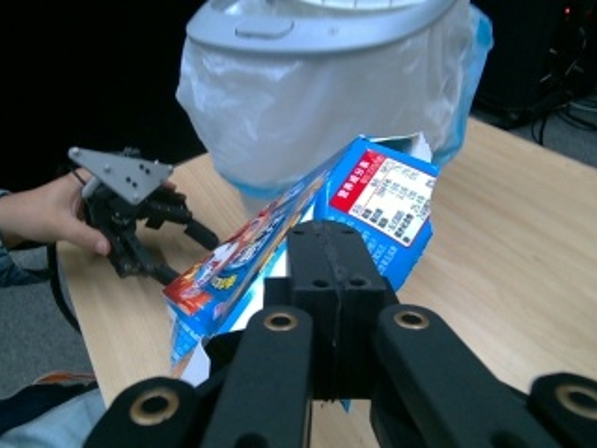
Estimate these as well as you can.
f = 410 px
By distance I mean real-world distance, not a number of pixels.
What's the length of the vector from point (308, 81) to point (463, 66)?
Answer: roughly 13.6 cm
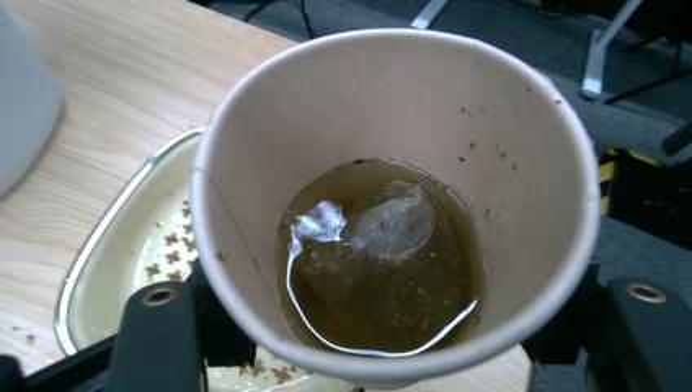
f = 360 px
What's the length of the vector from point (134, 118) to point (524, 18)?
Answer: roughly 195.7 cm
